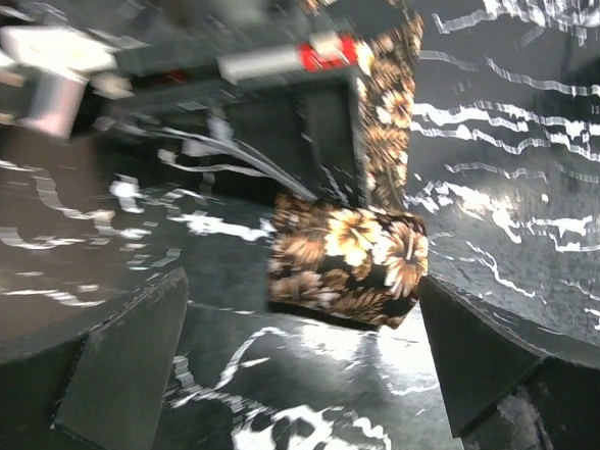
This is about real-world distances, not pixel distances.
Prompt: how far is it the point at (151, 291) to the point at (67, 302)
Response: around 12.1 cm

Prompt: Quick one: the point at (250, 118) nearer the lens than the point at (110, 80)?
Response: no

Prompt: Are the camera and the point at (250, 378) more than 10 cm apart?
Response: yes

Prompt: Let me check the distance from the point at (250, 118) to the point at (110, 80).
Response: around 5.6 cm

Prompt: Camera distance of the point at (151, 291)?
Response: around 11.0 cm

